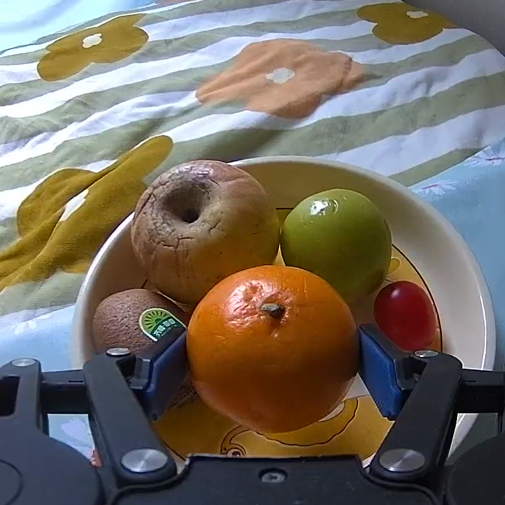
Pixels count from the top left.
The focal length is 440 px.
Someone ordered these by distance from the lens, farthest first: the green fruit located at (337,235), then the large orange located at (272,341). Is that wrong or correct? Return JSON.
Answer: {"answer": "correct"}
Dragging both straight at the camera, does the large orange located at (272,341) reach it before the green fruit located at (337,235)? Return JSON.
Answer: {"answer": "yes"}
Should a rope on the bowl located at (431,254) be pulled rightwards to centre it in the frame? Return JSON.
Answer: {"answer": "no"}
